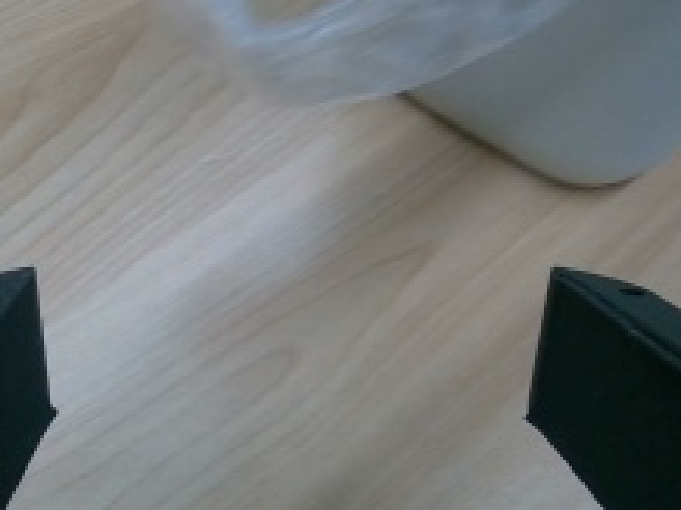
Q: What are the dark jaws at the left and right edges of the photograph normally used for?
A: They are normally used for gripping and holding objects.
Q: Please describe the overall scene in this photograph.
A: The photograph looks closely at a light wood-grained surface, with the dark jaws of a gripper at the left and right edges. Near the top, there is a blurry, translucent item that resembles clear plastic, and a smooth grey object with a rounded corner is at the upper right. Nothing is held between the jaws.
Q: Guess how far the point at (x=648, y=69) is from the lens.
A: 169 mm
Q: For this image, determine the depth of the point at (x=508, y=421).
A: 164 mm
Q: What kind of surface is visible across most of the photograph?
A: It is a pale surface with a visible wood grain.
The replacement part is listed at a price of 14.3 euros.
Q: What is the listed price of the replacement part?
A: 14.3 euros
